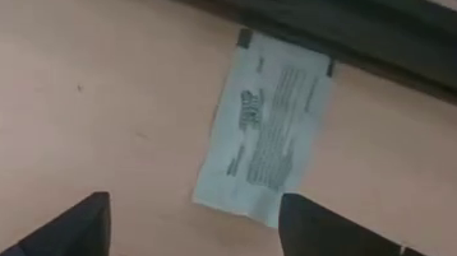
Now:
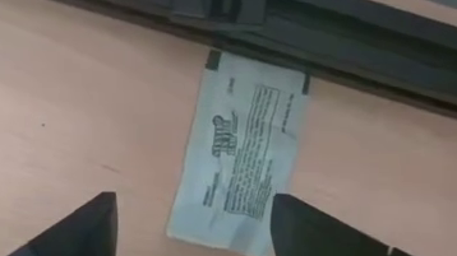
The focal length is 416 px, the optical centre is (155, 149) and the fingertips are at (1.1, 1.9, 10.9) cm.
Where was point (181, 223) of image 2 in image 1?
[206, 190]
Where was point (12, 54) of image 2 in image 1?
[53, 20]
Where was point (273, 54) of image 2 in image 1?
[303, 35]
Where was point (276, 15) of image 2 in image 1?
out of view
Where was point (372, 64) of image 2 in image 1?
[396, 50]
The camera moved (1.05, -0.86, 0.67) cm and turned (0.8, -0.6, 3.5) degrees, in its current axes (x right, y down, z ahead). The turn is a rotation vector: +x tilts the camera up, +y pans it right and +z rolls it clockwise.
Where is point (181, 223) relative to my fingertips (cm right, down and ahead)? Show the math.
Match in image 1: (206, 190)
Lens distortion: small
Corrected for the turn = (206, 190) rotated by (-0.8, 0.6, -3.5) degrees = (213, 193)
Shift in x = 213 − 181 = 32 px
Pixels from centre = 213 − 155 = 58 px
Depth = (focal length × move right − pixels from centre × move ahead) ÷ shift = (416 × 1.05 − 58 × 0.67) ÷ 32 = (436.8 − 38.86) ÷ 32 = 397.94 ÷ 32 = 12.4 cm
Right of the camera = (x − centre x) × depth ÷ focal length = (181 − 155) × 12.4 ÷ 416 = 0.8 cm
Down from the camera = (y − centre y) × depth ÷ focal length = (223 − 149) × 12.4 ÷ 416 = 2.2 cm
Offset = (right, down, depth) − fingertips = (0.8, 2.2, 12.4) − (1.1, 1.9, 10.9) = (-0.3, 0.3, 1.5) cm
Would the fingertips close on that exact spot? maybe
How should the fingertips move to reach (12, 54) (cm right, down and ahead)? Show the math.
Match in image 1: (53, 20)
Lens distortion: small
Corrected for the turn = (53, 20) rotated by (-0.8, 0.6, -3.5) degrees = (51, 33)
Shift in x = 51 − 12 = 39 px
Pixels from centre = 51 − 155 = -104 px
Depth = (focal length × move right − pixels from centre × move ahead) ÷ shift = (416 × 1.05 − (-104) × 0.67) ÷ 39 = (436.8 − (-69.68)) ÷ 39 = 506.48 ÷ 39 = 13.0 cm
Right of the camera = (x − centre x) × depth ÷ focal length = (12 − 155) × 13.0 ÷ 416 = -4.5 cm
Down from the camera = (y − centre y) × depth ÷ focal length = (54 − 149) × 13.0 ÷ 416 = -3.0 cm
Offset = (right, down, depth) − fingertips = (-4.5, -3.0, 13.0) − (1.1, 1.9, 10.9) = (-5.6, -4.9, 2.1) cm
Would the fingertips close on that exact spot? no
